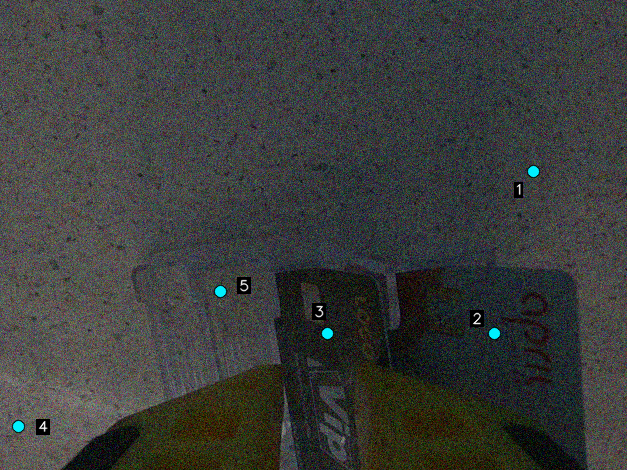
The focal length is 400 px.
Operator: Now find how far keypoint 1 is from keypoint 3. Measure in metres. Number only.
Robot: 0.139
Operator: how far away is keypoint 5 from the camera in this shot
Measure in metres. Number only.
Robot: 0.175
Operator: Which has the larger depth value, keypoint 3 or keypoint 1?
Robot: keypoint 1
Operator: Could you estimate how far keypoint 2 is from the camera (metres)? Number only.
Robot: 0.079
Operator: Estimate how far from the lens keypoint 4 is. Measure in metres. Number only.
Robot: 0.172
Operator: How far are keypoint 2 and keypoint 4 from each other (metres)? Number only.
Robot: 0.201
